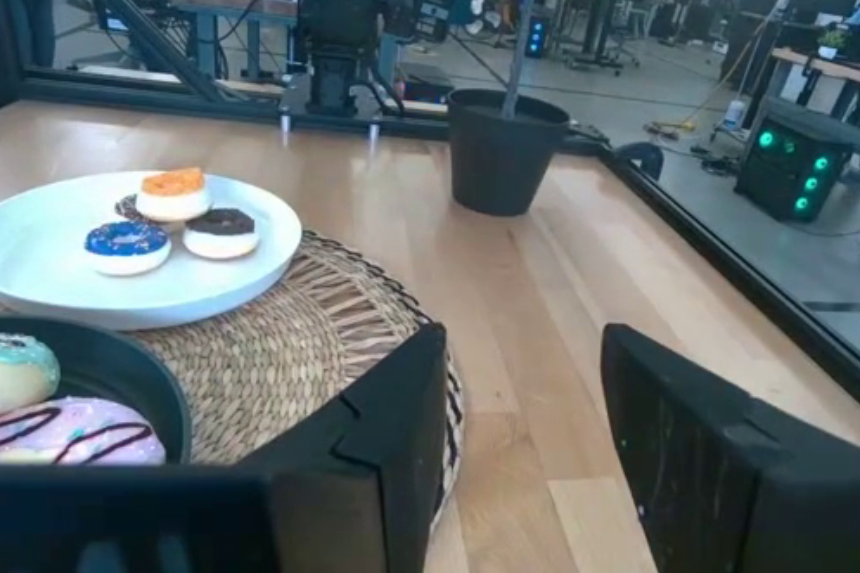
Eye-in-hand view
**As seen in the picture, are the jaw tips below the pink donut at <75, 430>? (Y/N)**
N.

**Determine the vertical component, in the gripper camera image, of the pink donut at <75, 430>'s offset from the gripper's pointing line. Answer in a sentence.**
Measured in the wrist cam image, the pink donut at <75, 430>'s vertical distance from the end effector's aim line is 7.6 cm down.

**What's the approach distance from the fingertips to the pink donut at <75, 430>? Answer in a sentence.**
Depth-wise, along the approach, the pink donut at <75, 430> lies in front of the fingers by 7.8 cm.

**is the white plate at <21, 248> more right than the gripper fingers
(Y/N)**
N

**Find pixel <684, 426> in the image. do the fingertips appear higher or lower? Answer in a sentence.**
The fingertips are higher in the image.

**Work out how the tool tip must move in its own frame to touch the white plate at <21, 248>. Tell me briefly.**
Go 29.4 cm left, 6.0 cm down and 24.3 cm forward.

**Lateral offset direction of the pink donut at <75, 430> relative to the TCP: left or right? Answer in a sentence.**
To center on the pink donut at <75, 430>, the arm must translate left.

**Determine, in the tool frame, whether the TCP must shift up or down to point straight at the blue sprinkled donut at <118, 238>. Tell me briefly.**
Go down.

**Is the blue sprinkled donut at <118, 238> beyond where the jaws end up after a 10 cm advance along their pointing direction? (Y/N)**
Y

